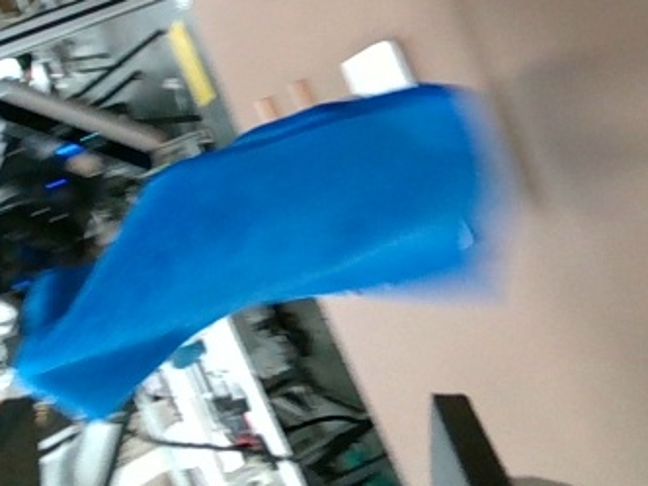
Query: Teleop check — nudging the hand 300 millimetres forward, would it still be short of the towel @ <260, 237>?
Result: no
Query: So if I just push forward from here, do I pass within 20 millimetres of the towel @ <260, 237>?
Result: yes
